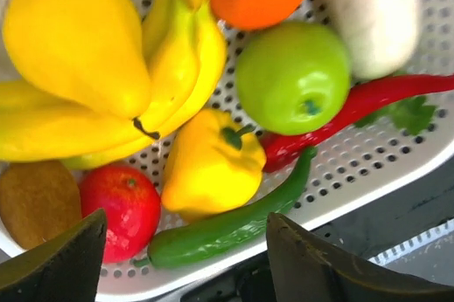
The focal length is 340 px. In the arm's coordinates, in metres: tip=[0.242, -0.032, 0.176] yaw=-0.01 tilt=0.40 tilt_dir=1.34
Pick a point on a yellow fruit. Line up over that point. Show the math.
Yellow fruit: pixel (73, 34)
Spot straight below the gripper: (176, 124)
Error right in the picture ≈ -0.053 m
Error up in the picture ≈ 0.067 m
Picture right, in the arm's axes = (cos(yaw), sin(yaw)) = (cos(-0.01), sin(-0.01)) = (1.000, -0.010)
Picture up, in the arm's axes = (-sin(yaw), cos(yaw)) = (0.010, 1.000)
Move = error right * picture right + error up * picture up = -0.053 * (1.000, -0.010) + 0.067 * (0.010, 1.000) = (-0.052, 0.068) m
Target = tip + move = (0.242, -0.032) + (-0.052, 0.068) = (0.190, 0.036) m
Distance to move = sqrt((-0.052)^2 + 0.068^2) = 0.086 m
Lined up already (within 0.02 m)? 0.086 >= 0.02, so no
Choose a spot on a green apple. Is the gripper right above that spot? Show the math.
Green apple: pixel (293, 69)
Spot straight below the gripper: (176, 124)
Error right in the picture ≈ 0.073 m
Error up in the picture ≈ 0.045 m
Picture right, in the arm's axes = (cos(yaw), sin(yaw)) = (cos(-0.01), sin(-0.01)) = (1.000, -0.010)
Picture up, in the arm's axes = (-sin(yaw), cos(yaw)) = (0.010, 1.000)
Move = error right * picture right + error up * picture up = 0.073 * (1.000, -0.010) + 0.045 * (0.010, 1.000) = (0.073, 0.044) m
Target = tip + move = (0.242, -0.032) + (0.073, 0.044) = (0.315, 0.012) m
Distance to move = sqrt(0.073^2 + 0.044^2) = 0.085 m
Lined up (within 0.02 m)? 0.085 >= 0.02, so no
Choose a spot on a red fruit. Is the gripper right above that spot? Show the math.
Red fruit: pixel (115, 188)
Spot straight below the gripper: (176, 124)
Error right in the picture ≈ -0.048 m
Error up in the picture ≈ -0.046 m
Picture right, in the arm's axes = (cos(yaw), sin(yaw)) = (cos(-0.01), sin(-0.01)) = (1.000, -0.010)
Picture up, in the arm's axes = (-sin(yaw), cos(yaw)) = (0.010, 1.000)
Move = error right * picture right + error up * picture up = -0.048 * (1.000, -0.010) + (-0.046) * (0.010, 1.000) = (-0.048, -0.046) m
Target = tip + move = (0.242, -0.032) + (-0.048, -0.046) = (0.194, -0.078) m
Distance to move = sqrt((-0.048)^2 + (-0.046)^2) = 0.066 m
Lined up (within 0.02 m)? 0.066 >= 0.02, so no
